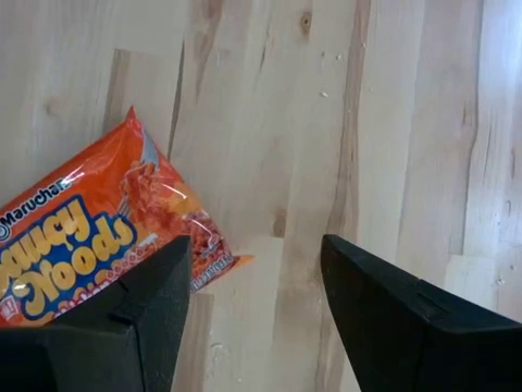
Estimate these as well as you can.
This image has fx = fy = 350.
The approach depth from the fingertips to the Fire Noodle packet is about 7.0 centimeters.
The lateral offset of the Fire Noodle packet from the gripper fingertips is 11.2 centimeters left.
